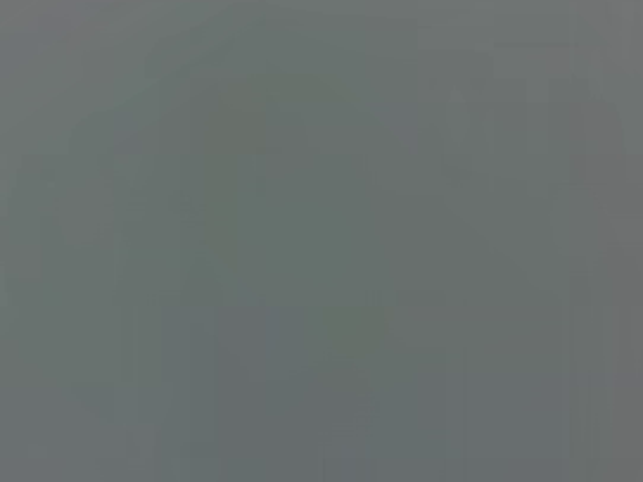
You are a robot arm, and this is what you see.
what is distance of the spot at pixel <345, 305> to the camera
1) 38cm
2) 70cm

1

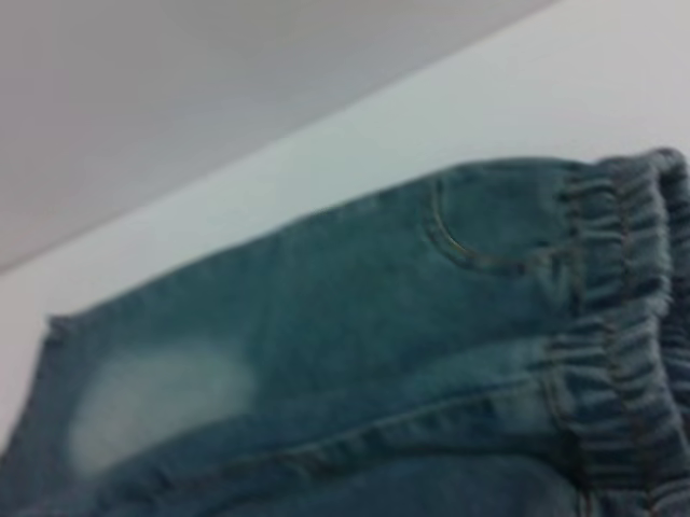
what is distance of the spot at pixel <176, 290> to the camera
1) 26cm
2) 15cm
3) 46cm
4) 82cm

3

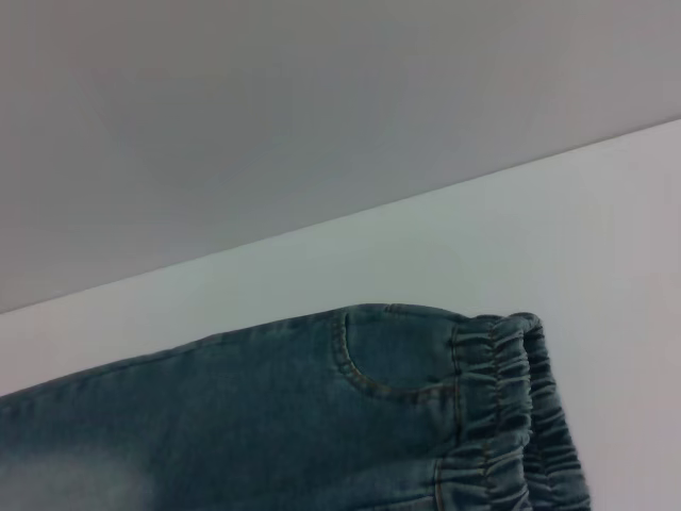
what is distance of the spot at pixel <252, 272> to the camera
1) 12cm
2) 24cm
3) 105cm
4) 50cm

4

